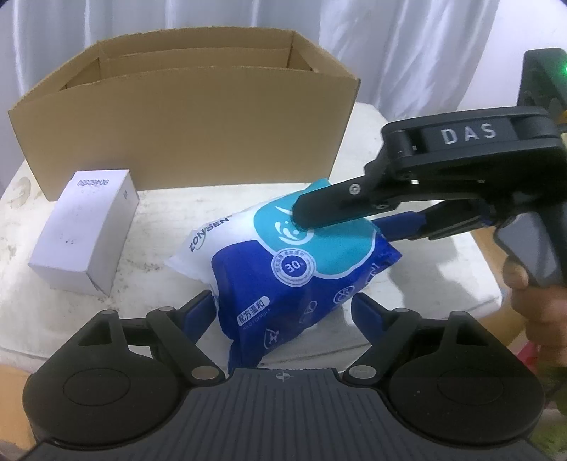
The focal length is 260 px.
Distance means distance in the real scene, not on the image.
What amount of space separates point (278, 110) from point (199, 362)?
0.230 m

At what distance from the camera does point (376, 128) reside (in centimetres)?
47.2

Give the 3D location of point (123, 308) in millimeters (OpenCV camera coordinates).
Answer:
(-138, 61, 188)

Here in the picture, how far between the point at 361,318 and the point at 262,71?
0.665ft

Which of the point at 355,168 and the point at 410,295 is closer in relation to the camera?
the point at 410,295

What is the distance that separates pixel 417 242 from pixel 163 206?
297 millimetres

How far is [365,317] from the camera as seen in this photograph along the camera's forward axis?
123 millimetres

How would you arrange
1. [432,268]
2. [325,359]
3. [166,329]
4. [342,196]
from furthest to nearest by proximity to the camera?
1. [432,268]
2. [325,359]
3. [342,196]
4. [166,329]

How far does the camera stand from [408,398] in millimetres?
48

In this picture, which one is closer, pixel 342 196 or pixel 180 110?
pixel 342 196

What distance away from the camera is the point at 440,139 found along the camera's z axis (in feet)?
0.309

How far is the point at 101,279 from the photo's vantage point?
0.184m

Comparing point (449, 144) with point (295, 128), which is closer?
point (449, 144)

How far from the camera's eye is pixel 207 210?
27.5 centimetres

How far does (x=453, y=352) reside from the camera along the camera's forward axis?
2.39 inches

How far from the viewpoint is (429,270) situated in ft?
0.904

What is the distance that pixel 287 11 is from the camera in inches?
14.35

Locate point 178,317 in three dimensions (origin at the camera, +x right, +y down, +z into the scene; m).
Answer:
(-0.048, 0.035, 0.105)

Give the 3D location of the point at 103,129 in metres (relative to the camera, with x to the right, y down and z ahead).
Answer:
(-0.176, -0.100, 0.197)

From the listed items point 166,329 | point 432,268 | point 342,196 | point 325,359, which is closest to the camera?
point 166,329

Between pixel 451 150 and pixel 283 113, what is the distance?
0.185m

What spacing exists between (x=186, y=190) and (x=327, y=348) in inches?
8.64

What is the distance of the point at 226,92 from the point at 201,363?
216 millimetres
